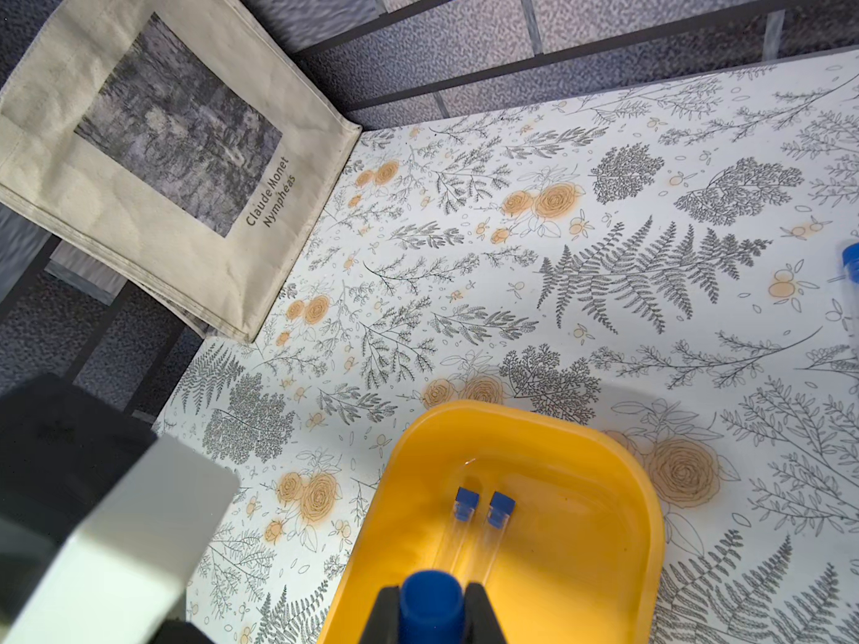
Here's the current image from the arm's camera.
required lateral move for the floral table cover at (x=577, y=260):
Right.
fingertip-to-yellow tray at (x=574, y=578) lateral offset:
Right by 0.089 metres.
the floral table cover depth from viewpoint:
0.351 metres.
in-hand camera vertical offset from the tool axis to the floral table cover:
Up by 0.011 metres.
